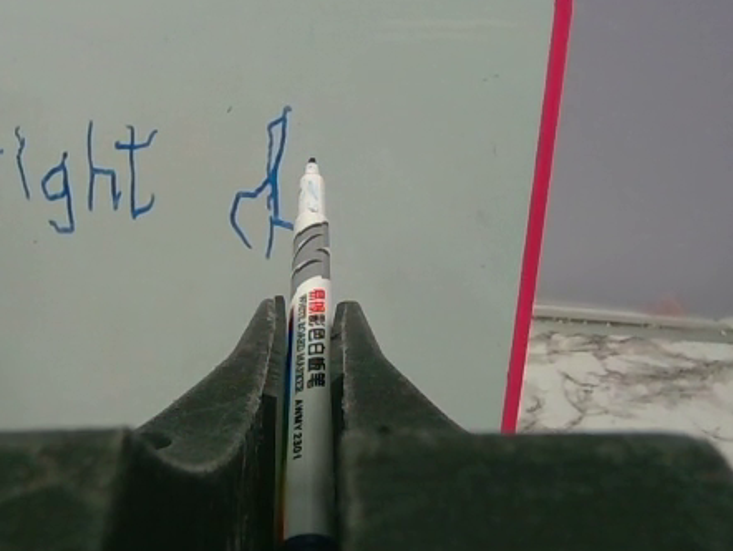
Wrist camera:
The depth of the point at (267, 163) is 10.0 inches.
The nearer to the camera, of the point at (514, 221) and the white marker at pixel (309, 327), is the white marker at pixel (309, 327).
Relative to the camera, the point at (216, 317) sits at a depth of 10.8 inches.
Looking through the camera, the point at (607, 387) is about 22.9 inches away.
